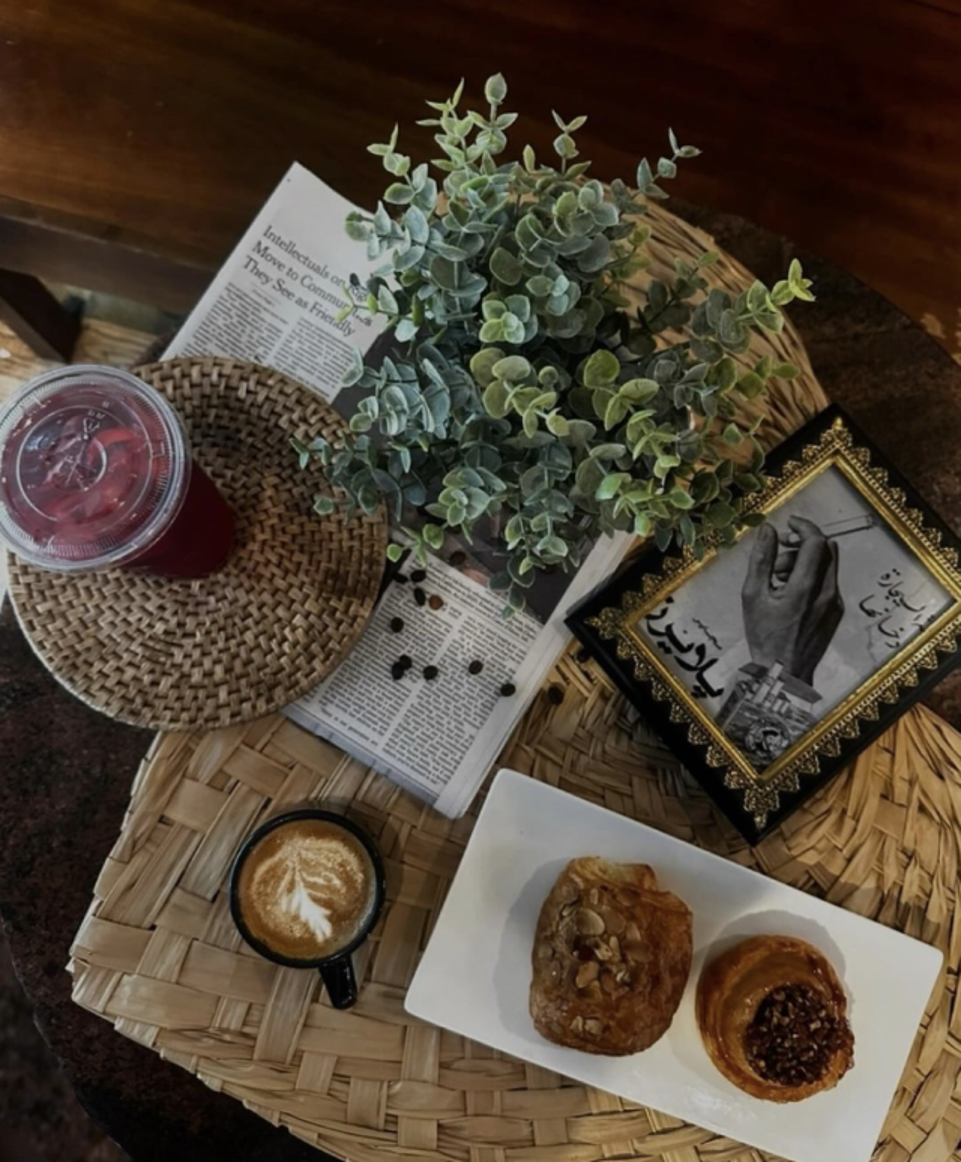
**Actual length of the newspaper at pixel [463, 610], please.**
close to 37.9 centimeters

**Please tell me the depth of the black coffee mug at pixel [343, 957] as seen from the camera.**
About 85.7 centimeters.

**Need depth of the eucalyptus plant at pixel [545, 355] from the camera.**
Roughly 72.6 centimeters from the viewpoint.

**What width must the gripper clear to close on the pastry with chopped nuts at pixel [608, 958]?**
Looks like 8.9 centimeters.

